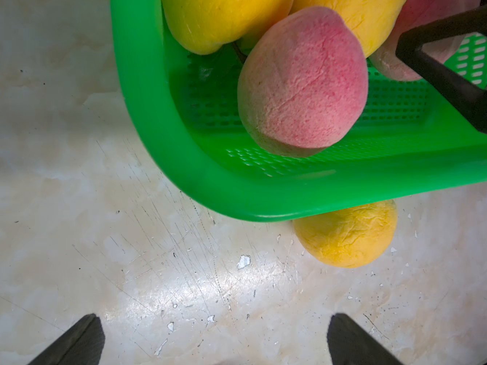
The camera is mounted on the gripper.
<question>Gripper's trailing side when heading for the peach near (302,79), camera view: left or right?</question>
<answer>left</answer>
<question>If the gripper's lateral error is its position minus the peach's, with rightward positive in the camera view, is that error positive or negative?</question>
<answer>negative</answer>
